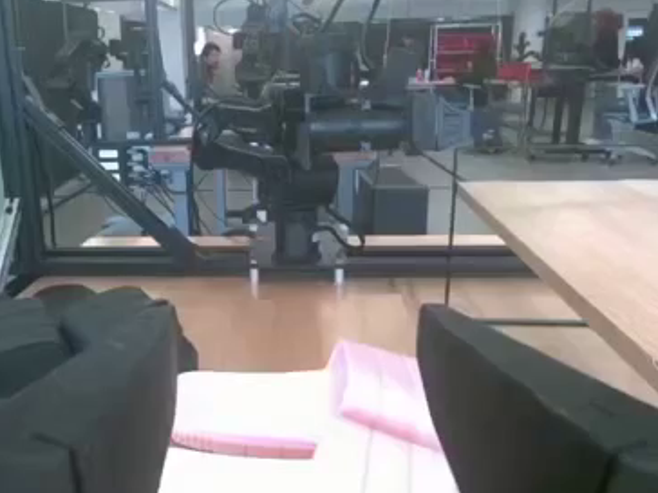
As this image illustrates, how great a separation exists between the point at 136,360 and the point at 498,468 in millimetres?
51

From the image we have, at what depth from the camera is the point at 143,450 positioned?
84mm

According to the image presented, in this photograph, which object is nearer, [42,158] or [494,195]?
[494,195]

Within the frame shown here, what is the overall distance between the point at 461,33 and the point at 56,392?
13.209 feet

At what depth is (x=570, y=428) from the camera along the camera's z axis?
0.229 ft

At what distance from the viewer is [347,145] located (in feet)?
2.193

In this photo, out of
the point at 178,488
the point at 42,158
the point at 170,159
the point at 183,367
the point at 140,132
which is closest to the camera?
the point at 178,488

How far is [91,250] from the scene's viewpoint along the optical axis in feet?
2.613

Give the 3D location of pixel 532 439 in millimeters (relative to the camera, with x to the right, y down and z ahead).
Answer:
(24, 23, 74)

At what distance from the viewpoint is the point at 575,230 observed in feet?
1.437

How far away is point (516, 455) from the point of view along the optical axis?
7.7 centimetres

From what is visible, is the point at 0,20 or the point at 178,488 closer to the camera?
the point at 178,488

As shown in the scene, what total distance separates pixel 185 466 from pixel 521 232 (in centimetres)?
28.1

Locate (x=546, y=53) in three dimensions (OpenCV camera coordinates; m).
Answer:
(1.338, -1.211, 3.894)

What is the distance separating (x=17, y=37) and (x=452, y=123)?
0.532m

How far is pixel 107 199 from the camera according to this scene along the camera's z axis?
0.781 metres

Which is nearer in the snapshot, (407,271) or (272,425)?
(272,425)

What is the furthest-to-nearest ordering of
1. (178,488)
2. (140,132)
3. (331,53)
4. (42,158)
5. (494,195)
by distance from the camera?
(140,132)
(42,158)
(331,53)
(494,195)
(178,488)

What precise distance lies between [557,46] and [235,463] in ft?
13.283

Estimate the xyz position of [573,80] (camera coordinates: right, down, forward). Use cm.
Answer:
(150.7, -104.1, 391.9)

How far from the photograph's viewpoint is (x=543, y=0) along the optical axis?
12.616 ft

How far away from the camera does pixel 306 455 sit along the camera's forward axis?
0.388 metres

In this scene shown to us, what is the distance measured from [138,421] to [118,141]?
223.0 centimetres
